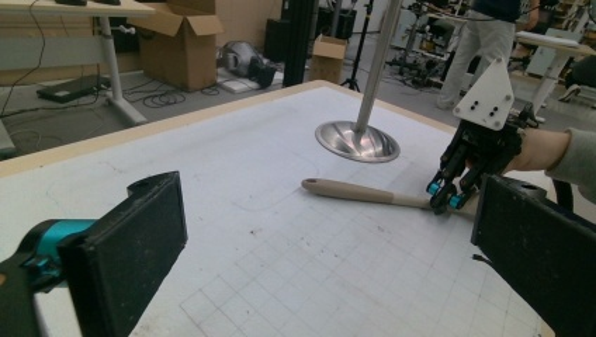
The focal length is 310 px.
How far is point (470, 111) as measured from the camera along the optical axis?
1.101ft

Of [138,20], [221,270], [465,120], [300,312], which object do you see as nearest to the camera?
[300,312]

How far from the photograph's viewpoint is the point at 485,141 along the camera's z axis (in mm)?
358

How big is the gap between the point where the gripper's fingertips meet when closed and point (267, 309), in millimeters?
177

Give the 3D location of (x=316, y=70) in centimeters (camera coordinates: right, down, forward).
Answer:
(17.0, -89.0, 277.7)

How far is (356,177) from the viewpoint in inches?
17.22

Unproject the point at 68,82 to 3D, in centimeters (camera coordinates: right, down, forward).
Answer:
(-149.0, -56.0, 195.9)

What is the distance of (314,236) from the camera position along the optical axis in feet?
1.073

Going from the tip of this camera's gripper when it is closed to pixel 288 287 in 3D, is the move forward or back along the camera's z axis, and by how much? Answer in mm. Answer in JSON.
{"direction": "forward", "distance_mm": 156}

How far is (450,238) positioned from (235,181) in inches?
10.56

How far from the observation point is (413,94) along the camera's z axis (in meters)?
3.069

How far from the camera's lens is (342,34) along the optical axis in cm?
347.2

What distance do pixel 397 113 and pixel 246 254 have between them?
21.10 inches

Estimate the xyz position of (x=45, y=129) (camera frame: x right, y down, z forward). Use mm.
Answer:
(-1302, -200, 1560)

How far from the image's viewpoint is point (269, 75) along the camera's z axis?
2435 mm

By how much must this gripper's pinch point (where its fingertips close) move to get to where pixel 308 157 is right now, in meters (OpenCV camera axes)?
(0.006, -0.023, 0.350)

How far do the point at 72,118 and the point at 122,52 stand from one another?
0.797m

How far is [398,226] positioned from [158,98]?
2034mm

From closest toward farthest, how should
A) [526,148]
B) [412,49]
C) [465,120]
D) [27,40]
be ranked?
[465,120] < [526,148] < [27,40] < [412,49]

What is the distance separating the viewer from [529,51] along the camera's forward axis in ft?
12.845

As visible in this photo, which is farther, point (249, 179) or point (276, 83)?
point (276, 83)

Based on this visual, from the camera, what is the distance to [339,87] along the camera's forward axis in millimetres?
791

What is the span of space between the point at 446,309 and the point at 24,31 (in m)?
2.082

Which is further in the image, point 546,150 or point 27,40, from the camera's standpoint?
point 27,40

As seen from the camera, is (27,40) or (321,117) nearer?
(321,117)

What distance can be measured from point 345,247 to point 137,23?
7.477 feet

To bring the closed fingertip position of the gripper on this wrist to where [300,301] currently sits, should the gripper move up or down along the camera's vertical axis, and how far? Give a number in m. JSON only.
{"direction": "down", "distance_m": 0.106}
